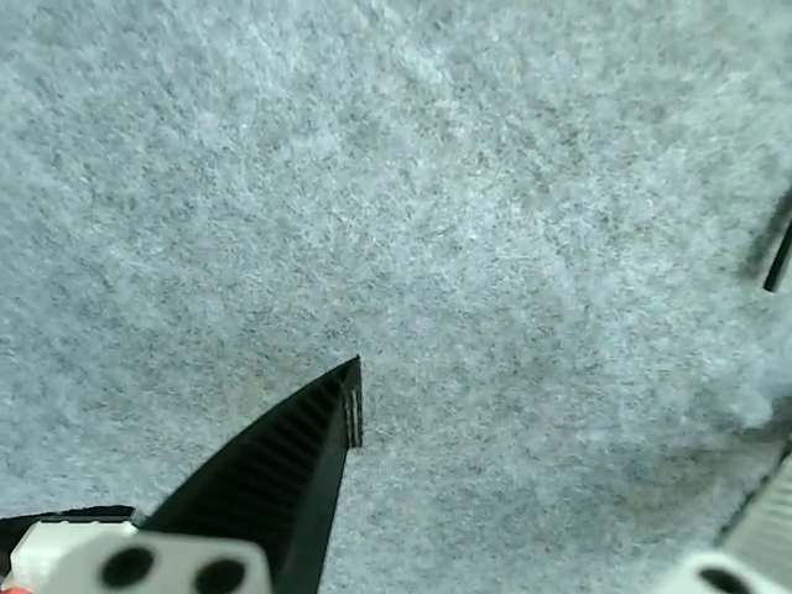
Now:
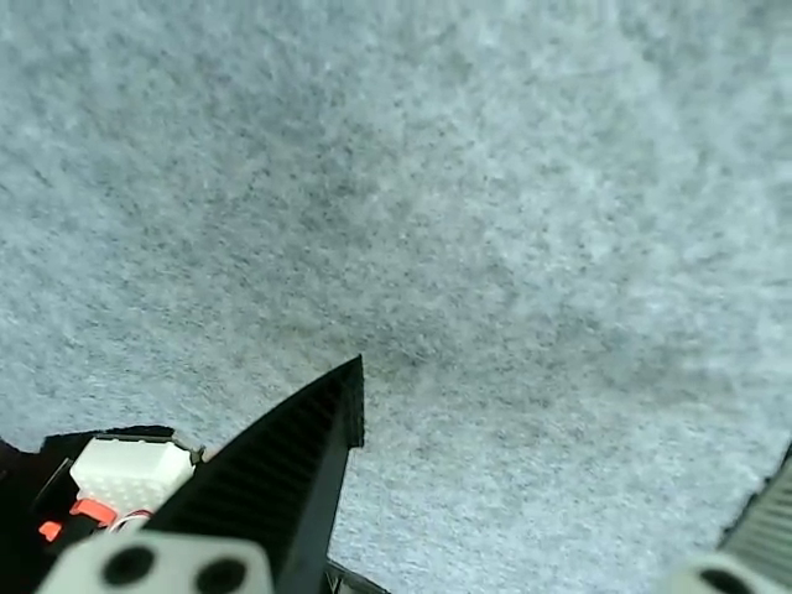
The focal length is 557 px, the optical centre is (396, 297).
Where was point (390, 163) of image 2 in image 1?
[397, 296]
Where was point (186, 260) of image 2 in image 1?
[214, 354]
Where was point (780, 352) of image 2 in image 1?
[632, 428]
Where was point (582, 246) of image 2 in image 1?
[514, 356]
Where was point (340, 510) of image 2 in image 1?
hidden
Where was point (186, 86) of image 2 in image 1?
[264, 237]
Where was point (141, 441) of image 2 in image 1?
[94, 522]
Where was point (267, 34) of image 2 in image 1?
[334, 215]
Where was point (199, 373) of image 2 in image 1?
[187, 451]
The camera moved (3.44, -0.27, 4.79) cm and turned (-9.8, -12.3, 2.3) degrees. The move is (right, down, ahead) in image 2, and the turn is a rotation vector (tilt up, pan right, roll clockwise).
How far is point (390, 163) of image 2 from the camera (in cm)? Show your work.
Match in image 1: (397, 296)
Lens distortion: small
With the camera's turn undone = (397, 296) rotated by (9.8, 12.3, -2.3) degrees = (518, 196)
Parallax in x = 518 - 390 = 128 px
Pixels from centre = 518 - 396 = 122 px
Depth = (focal length * move right - pixels from centre * move ahead) / parallax = (557 * 3.44 - 122 * 4.79) / 128 = (1916.08 - 584.38) / 128 = 1331.7 / 128 = 10.4 cm
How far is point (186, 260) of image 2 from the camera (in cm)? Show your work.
Match in image 1: (214, 354)
Lens distortion: small
With the camera's turn undone = (214, 354) rotated by (9.8, 12.3, -2.3) degrees = (341, 262)
Parallax in x = 341 - 186 = 155 px
Pixels from centre = 341 - 396 = -55 px
Depth = (focal length * move right - pixels from centre * move ahead) / parallax = (557 * 3.44 - (-55) * 4.79) / 155 = (1916.08 - (-263.45)) / 155 = 2179.53 / 155 = 14.1 cm
